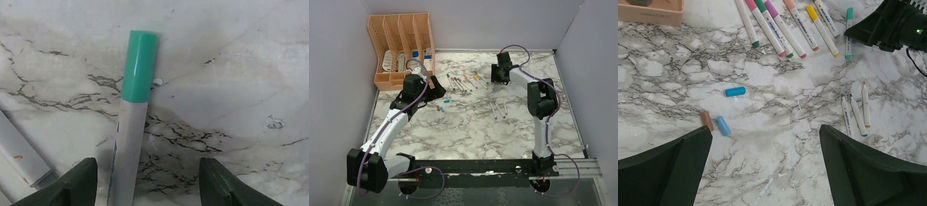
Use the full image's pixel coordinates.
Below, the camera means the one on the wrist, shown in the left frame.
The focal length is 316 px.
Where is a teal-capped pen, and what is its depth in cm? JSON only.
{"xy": [125, 171], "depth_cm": 15.0}
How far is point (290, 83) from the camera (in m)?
0.140
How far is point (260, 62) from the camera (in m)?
0.139
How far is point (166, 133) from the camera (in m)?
0.150
